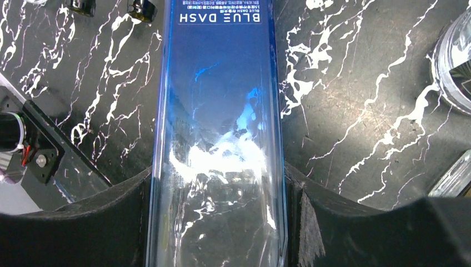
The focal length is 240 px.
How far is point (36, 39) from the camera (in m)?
0.39
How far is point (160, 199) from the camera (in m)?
0.10
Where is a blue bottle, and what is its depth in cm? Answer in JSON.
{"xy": [218, 214], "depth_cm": 10.2}
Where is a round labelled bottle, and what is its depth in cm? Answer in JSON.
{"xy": [143, 15], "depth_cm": 25.0}
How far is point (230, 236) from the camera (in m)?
0.10
